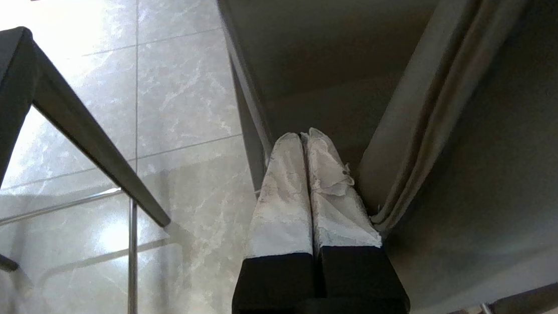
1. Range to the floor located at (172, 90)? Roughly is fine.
About 117 cm
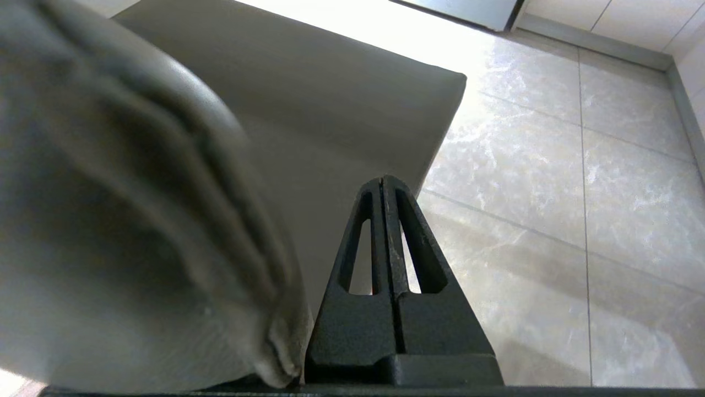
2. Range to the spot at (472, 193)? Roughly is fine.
About 108 cm
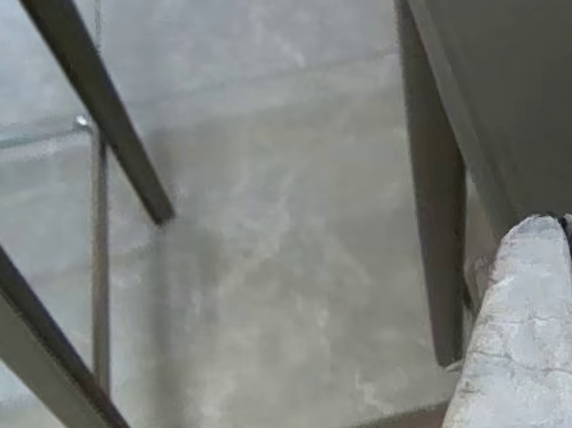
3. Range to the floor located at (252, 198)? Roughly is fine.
About 114 cm
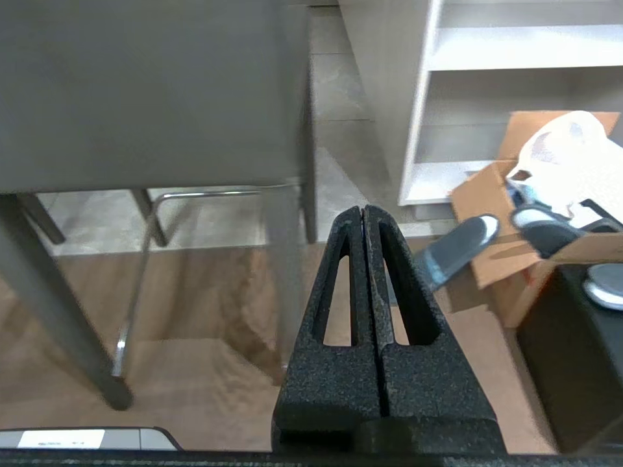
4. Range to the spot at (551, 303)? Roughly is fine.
About 74 cm
